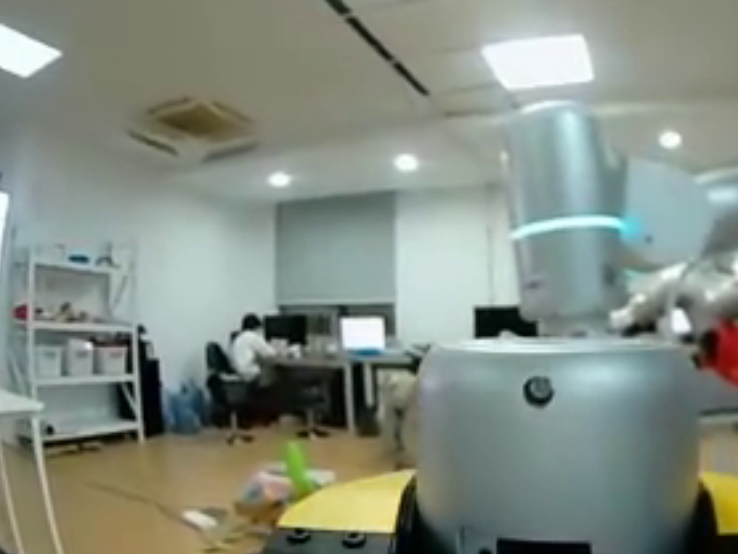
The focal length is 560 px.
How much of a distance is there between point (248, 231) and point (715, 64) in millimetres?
4885

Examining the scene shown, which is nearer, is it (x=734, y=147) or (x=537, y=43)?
(x=537, y=43)

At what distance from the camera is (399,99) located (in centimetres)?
390.6

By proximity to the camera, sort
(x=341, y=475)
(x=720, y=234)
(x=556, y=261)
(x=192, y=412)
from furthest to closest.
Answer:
(x=192, y=412)
(x=341, y=475)
(x=720, y=234)
(x=556, y=261)

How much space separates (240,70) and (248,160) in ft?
5.521

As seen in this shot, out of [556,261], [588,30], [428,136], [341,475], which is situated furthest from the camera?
[428,136]

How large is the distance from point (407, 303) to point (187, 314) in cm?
224.5

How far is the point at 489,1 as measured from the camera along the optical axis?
2595 mm

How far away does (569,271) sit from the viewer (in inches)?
16.97

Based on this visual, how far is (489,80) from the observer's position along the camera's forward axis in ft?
11.565

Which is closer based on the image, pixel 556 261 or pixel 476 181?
pixel 556 261

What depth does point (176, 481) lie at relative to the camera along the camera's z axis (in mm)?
3463

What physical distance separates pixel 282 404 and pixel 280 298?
1.218 metres

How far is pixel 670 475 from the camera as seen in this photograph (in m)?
0.071

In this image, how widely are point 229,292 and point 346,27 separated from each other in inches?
141.44

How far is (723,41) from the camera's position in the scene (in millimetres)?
2578

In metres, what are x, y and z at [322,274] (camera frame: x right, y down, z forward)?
(-0.497, -0.023, 5.955)

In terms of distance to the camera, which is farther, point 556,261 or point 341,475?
point 341,475

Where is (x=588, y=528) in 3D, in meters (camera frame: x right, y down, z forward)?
(0.029, 0.037, 0.071)

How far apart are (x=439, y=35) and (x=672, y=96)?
181.0 cm

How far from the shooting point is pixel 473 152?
473.0cm

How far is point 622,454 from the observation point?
0.071 m

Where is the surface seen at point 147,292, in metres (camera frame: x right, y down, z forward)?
(-2.150, 0.175, 5.091)
